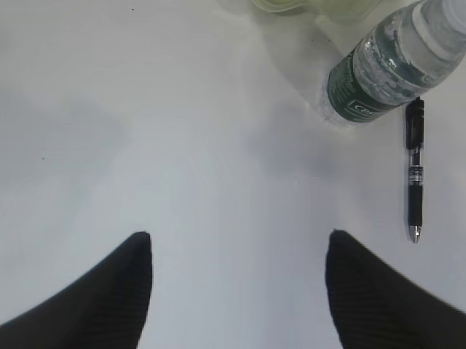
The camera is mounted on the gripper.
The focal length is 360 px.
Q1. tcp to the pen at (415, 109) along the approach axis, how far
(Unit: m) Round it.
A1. 0.25 m

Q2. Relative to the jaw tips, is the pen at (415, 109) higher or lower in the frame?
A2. higher

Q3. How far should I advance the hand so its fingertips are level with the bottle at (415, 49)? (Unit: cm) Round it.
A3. 13 cm

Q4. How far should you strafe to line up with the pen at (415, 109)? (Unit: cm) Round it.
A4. right by 17 cm

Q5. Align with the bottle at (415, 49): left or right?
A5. right

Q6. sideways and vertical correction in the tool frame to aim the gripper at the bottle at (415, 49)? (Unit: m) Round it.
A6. right by 0.11 m, up by 0.06 m

